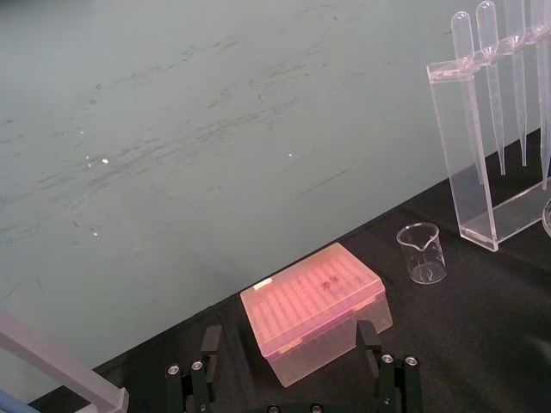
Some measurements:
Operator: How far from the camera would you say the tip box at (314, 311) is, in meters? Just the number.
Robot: 0.296
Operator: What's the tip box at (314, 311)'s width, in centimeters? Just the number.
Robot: 11.9
